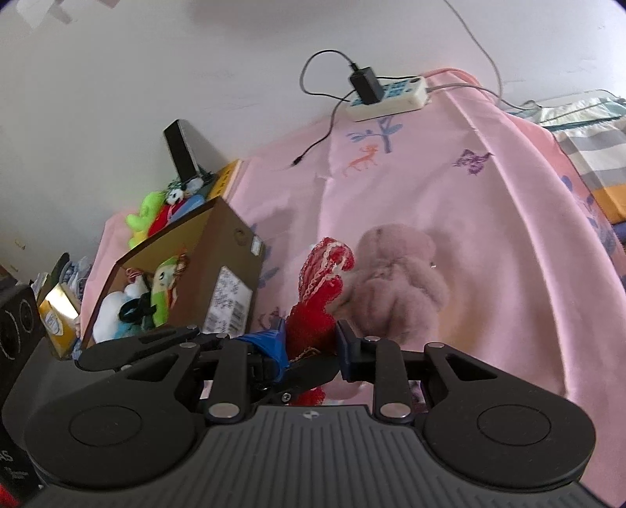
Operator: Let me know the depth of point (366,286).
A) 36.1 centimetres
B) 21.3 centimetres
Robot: B)
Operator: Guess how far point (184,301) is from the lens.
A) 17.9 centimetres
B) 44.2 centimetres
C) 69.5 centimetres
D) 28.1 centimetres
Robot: D)
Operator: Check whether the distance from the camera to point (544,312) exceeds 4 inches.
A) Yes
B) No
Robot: A)
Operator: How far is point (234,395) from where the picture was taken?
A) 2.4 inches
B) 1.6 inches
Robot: A)
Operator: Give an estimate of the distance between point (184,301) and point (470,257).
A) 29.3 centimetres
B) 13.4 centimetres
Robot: A)
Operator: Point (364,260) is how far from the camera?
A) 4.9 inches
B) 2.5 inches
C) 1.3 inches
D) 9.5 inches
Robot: D)
